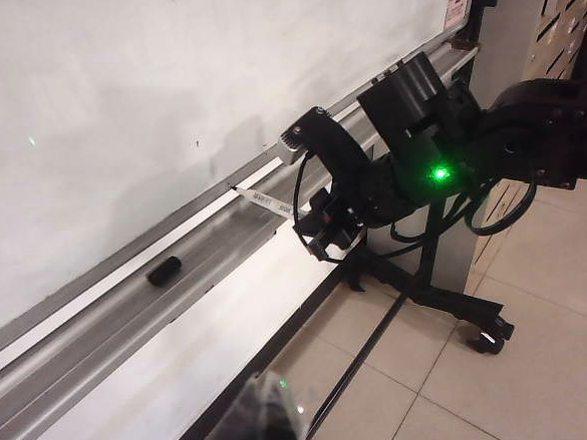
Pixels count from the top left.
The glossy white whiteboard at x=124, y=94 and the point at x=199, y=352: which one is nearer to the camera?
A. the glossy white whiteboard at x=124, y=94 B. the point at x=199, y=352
A.
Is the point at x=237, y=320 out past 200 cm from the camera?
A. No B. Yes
A.
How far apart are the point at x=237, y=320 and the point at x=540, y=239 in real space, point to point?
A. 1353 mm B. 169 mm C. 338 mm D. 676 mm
A.
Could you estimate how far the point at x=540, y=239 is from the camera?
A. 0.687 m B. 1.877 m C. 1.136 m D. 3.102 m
B.
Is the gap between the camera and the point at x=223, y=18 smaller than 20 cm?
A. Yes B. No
B.
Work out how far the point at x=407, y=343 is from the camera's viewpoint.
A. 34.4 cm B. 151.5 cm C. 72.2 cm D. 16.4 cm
B.
